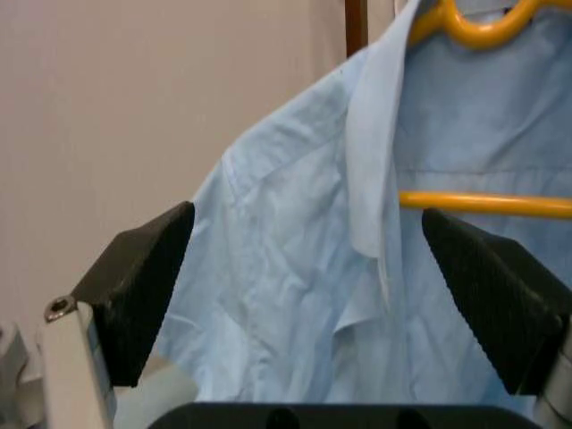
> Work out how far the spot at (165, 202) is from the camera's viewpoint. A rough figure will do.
21 in
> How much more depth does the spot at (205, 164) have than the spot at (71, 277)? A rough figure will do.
5 in
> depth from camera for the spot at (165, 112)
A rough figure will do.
20 in
